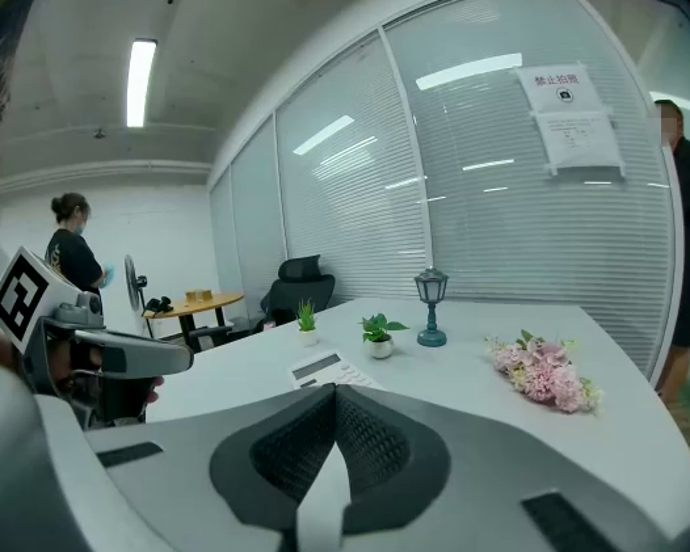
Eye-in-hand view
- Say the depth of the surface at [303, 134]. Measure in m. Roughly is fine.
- 1.32 meters.
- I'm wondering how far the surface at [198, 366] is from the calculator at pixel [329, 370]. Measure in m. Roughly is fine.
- 0.39 meters.
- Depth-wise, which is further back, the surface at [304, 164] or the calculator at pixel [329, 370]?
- The surface at [304, 164].
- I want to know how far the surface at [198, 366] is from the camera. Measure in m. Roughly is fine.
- 0.44 meters.
